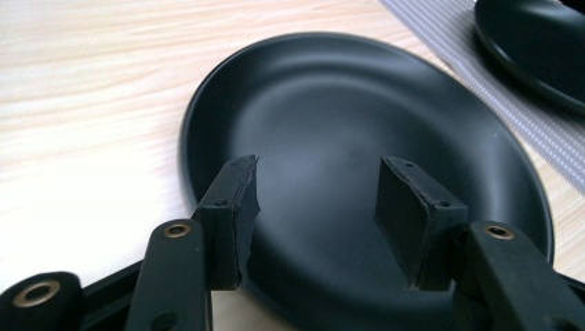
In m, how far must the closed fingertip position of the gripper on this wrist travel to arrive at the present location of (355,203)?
0.084

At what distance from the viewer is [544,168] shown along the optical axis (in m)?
0.255

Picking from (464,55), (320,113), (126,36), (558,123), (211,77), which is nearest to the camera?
(211,77)

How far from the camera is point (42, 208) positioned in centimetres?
15.8

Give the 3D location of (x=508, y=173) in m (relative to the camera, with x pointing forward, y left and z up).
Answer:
(0.198, -0.145, -0.005)

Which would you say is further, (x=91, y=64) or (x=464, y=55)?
(x=464, y=55)

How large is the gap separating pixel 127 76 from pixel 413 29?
1.021 ft

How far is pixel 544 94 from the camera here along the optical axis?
10.98 inches

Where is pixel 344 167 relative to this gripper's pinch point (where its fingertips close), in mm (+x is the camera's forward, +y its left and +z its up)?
(90, -25, 5)

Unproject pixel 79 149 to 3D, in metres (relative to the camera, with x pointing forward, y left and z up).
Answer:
(0.181, 0.130, 0.009)

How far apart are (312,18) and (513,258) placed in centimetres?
31.7

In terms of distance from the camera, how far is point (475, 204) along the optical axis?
0.196 metres

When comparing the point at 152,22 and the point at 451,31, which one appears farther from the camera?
the point at 451,31

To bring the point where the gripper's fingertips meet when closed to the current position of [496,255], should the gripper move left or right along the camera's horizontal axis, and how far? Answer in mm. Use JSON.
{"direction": "right", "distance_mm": 30}

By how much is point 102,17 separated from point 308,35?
0.180 meters

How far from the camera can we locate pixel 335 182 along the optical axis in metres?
0.195

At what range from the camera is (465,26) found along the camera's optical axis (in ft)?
1.254

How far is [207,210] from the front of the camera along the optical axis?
0.074m

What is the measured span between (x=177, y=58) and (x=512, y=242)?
251 millimetres

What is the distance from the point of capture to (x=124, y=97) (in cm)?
21.1

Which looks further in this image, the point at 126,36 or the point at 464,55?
the point at 464,55

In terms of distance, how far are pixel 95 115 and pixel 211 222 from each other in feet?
0.565

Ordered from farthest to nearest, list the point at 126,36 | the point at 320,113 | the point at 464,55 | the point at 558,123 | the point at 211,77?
the point at 464,55
the point at 558,123
the point at 126,36
the point at 320,113
the point at 211,77

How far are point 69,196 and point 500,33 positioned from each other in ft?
1.473

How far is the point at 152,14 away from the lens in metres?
0.270

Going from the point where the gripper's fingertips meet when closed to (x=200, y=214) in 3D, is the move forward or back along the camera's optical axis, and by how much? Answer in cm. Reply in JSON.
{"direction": "back", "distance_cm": 3.8}

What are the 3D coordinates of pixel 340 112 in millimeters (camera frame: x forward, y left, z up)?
(223, -37, 39)
